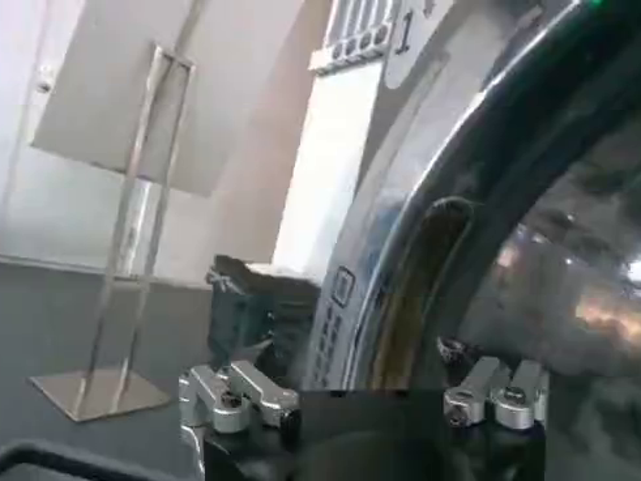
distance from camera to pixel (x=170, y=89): 130.1 cm
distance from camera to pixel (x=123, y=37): 113.2 cm
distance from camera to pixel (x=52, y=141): 111.1 cm
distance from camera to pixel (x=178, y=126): 135.7 cm
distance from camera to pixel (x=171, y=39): 123.9 cm
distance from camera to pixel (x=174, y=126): 136.3 cm
